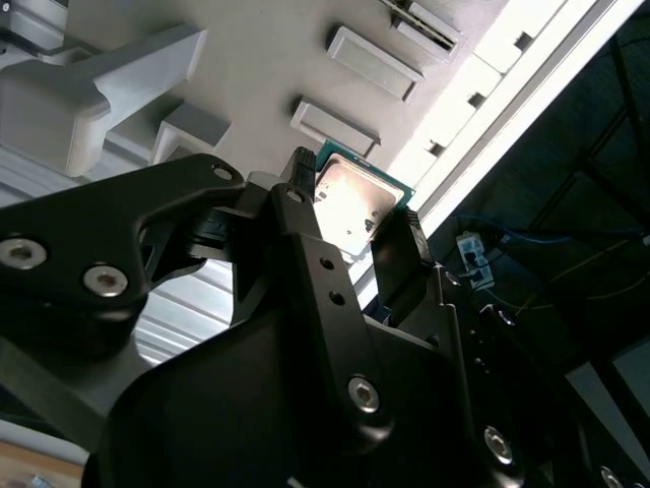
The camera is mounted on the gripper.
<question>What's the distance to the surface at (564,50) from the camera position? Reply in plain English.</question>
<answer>The surface at (564,50) has a depth from the camera of 23.6 centimetres.</answer>
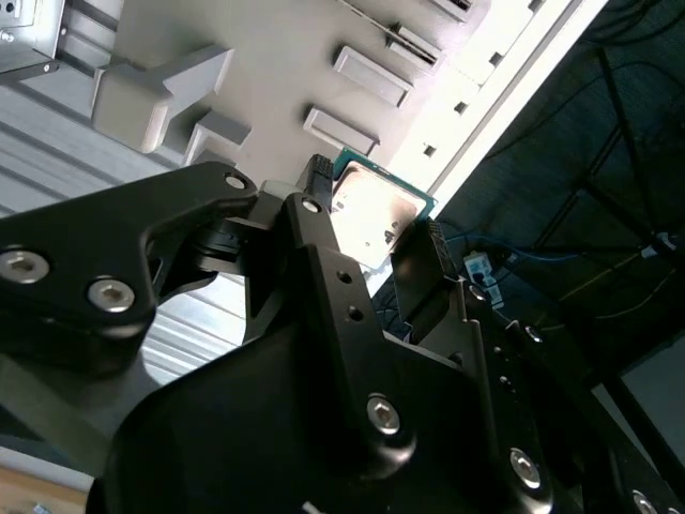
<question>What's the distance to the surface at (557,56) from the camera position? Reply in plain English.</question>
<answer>The surface at (557,56) has a depth from the camera of 30.0 centimetres.</answer>
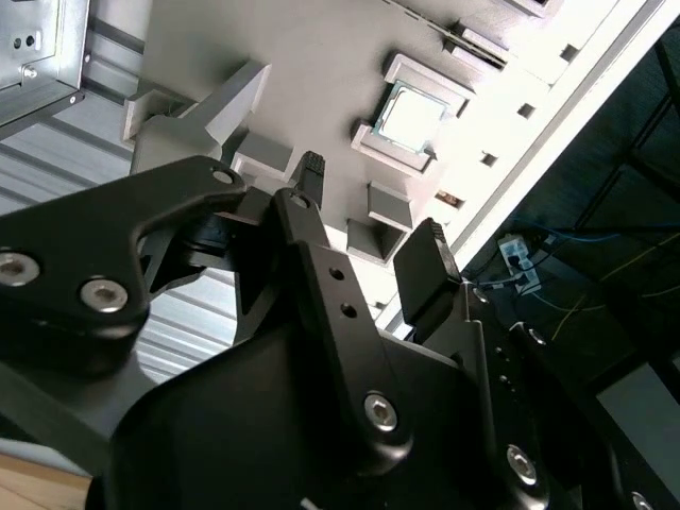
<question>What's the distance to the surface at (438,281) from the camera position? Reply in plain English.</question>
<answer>The surface at (438,281) has a depth from the camera of 13.6 centimetres.</answer>
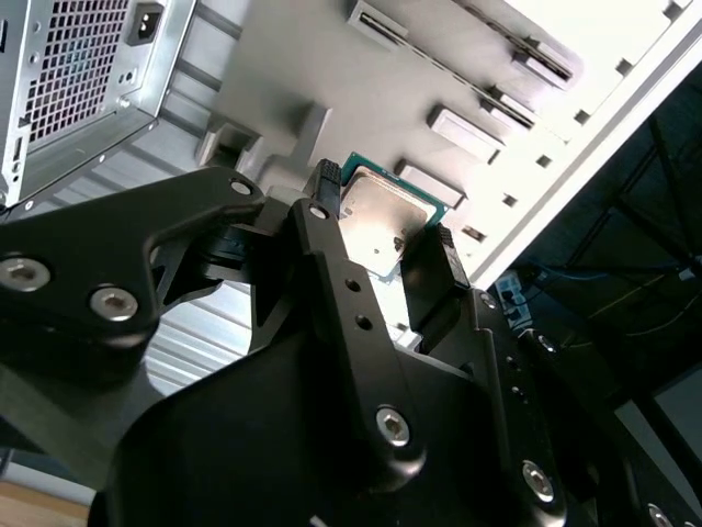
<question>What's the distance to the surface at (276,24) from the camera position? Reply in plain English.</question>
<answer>The surface at (276,24) has a depth from the camera of 29.0 centimetres.</answer>
